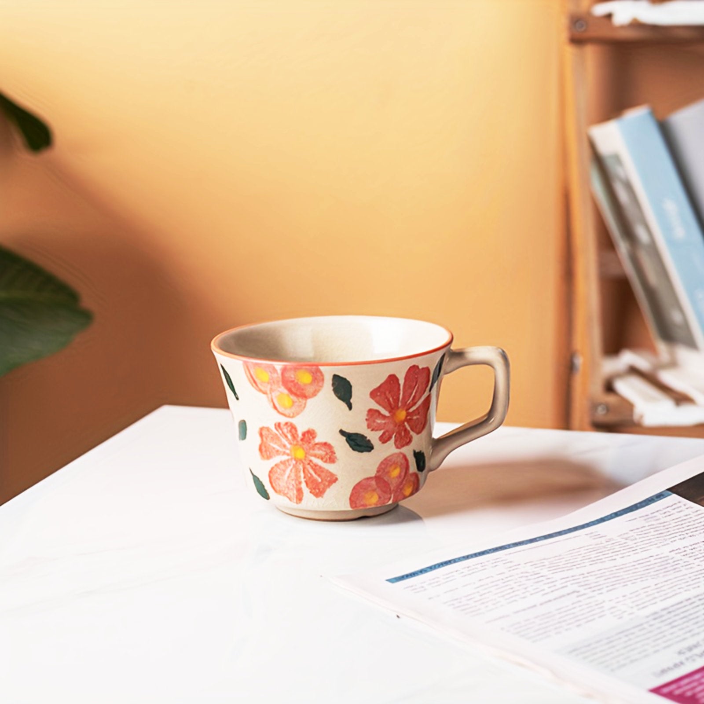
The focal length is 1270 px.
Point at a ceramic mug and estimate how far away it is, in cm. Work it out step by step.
Position in the image: (346, 408)
Opposite edges: (234, 417), (506, 397)
Apparent size = √((506 - 234)² + (417 - 397)²) = 273 px
Physical size ≈ 11.0 cm
Distance from the camera = focal length · physical size / apparent size = 1270 · 11.0 / 273 = 51.2 cm
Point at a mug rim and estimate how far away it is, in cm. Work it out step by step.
Position in the image: (322, 363)
Opposite edges: (210, 344), (451, 342)
Apparent size = √((451 - 210)² + (344 - 342)²) = 241 px
Physical size ≈ 10.0 cm
Distance from the camera = focal length · physical size / apparent size = 1270 · 10.0 / 241 = 52.7 cm
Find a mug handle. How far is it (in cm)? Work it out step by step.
Position in the image: (497, 400)
Opposite edges: (432, 470), (496, 348)
Apparent size = √((496 - 432)² + (470 - 348)²) = 138 px
Physical size ≈ 5.9 cm
Distance from the camera = focal length · physical size / apparent size = 1270 · 5.9 / 138 = 54.3 cm
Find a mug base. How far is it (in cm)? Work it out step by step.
Position in the image: (336, 514)
Opposite edges: (279, 510), (397, 505)
Apparent size = √((397 - 279)² + (510 - 505)²) = 118 px
Physical size ≈ 4.9 cm
Distance from the camera = focal length · physical size / apparent size = 1270 · 4.9 / 118 = 52.7 cm
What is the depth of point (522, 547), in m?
0.49
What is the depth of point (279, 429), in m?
0.51
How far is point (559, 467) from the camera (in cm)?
58.7
